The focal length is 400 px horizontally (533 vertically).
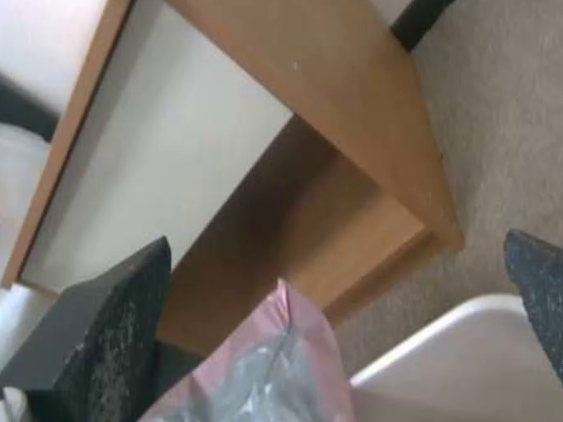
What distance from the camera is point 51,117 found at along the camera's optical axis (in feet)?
2.519

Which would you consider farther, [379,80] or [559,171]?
[379,80]

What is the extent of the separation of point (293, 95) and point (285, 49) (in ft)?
0.143

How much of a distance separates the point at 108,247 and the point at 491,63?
55.6 centimetres

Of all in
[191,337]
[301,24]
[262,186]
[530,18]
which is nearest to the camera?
[301,24]

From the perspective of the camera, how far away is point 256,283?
2.484 feet

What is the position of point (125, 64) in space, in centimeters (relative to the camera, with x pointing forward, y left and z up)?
(35.2, 13.2, 9.3)

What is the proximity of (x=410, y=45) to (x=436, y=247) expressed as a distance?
1.032ft

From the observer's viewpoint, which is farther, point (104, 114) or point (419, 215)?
point (419, 215)

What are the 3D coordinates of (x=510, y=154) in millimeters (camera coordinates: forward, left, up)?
(510, -298, 55)

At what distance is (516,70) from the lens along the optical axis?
0.541 meters

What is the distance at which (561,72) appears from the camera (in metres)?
0.487

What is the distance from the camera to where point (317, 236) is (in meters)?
0.663

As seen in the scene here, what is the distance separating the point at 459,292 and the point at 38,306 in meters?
0.580

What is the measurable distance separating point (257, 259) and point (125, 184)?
0.375 meters

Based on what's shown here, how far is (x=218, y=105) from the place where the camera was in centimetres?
38.1

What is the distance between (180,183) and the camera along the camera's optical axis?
1.434 ft

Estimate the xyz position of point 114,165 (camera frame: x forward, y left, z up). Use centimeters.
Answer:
(41.8, 16.9, 3.4)

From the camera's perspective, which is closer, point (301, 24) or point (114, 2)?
point (114, 2)

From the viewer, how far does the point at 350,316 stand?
0.639 meters

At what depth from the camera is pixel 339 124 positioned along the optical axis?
1.355 ft

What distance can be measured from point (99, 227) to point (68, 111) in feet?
0.470

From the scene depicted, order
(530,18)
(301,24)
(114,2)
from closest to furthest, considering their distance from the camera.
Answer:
(114,2) < (301,24) < (530,18)
